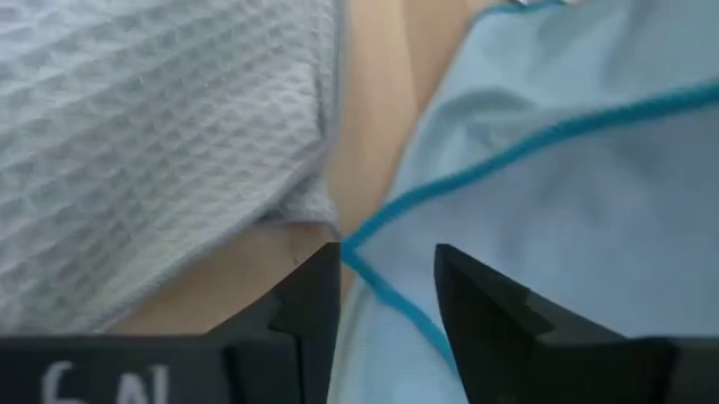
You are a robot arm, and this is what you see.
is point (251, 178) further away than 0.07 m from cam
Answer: yes
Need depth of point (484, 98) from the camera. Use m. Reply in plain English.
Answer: Seen from the camera, point (484, 98) lies at a depth of 0.207 m.
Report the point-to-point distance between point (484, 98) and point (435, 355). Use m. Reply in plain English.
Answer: distance from point (484, 98) to point (435, 355) is roughly 0.141 m
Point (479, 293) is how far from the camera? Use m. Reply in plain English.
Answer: In this image, the depth of point (479, 293) is roughly 0.076 m.
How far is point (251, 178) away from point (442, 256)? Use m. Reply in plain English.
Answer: The segment joining point (251, 178) and point (442, 256) has a length of 0.076 m.
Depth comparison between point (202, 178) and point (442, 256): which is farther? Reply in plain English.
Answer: In terms of distance to the camera, between point (202, 178) and point (442, 256) the larger belongs to point (202, 178).
